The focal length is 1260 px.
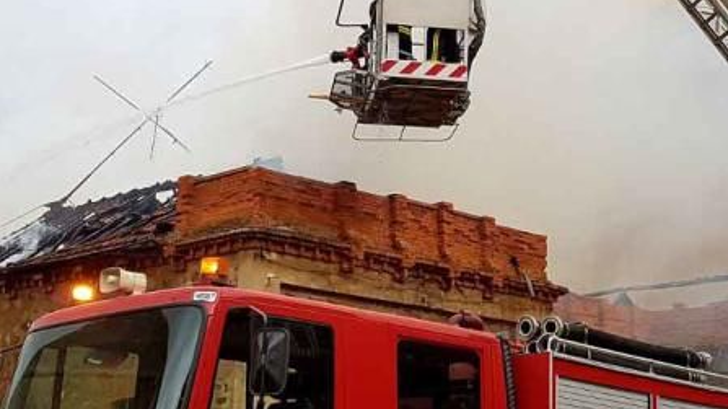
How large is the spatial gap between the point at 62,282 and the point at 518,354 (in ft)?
30.6

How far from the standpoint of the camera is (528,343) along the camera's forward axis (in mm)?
7881

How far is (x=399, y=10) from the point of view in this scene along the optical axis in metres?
12.0

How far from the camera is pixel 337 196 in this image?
14673 mm

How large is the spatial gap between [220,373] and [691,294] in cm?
2086

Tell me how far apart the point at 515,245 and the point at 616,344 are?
27.2ft

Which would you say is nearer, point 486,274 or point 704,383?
point 704,383

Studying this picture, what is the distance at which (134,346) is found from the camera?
6640mm

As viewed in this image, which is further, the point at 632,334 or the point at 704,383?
the point at 632,334

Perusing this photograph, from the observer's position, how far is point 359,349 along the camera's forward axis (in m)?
6.92

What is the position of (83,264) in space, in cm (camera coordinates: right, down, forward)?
(-334, 74, 1545)

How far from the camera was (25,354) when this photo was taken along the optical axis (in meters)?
7.25

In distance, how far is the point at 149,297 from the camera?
265 inches

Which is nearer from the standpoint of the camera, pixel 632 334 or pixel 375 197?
pixel 375 197

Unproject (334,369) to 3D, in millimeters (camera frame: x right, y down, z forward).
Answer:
(-156, 883, 6759)

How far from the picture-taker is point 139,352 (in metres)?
6.59

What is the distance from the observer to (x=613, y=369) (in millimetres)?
8045

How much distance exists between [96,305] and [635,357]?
11.7 ft

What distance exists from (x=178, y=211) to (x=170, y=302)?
27.0ft

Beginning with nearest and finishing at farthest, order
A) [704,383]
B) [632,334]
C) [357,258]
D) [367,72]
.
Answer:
[704,383], [367,72], [357,258], [632,334]

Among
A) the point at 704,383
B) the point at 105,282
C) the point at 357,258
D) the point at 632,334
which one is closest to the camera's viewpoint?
the point at 105,282

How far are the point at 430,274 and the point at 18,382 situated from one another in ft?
28.5

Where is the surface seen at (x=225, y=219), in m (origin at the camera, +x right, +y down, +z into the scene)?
(-1.52, 0.17, 14.13)
